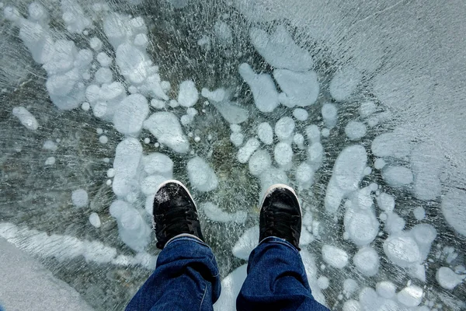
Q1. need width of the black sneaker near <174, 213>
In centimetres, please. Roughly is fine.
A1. Something like 12 centimetres.

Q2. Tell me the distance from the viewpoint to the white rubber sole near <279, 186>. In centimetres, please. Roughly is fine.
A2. Looks like 119 centimetres.

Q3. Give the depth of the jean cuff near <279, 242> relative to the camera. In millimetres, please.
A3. Maybe 1123 millimetres.

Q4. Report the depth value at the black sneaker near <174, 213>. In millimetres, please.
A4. That's 1159 millimetres.

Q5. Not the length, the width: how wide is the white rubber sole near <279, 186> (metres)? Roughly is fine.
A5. I'd say 0.09 metres.

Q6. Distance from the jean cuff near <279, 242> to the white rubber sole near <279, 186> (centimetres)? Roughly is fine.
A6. Around 15 centimetres.

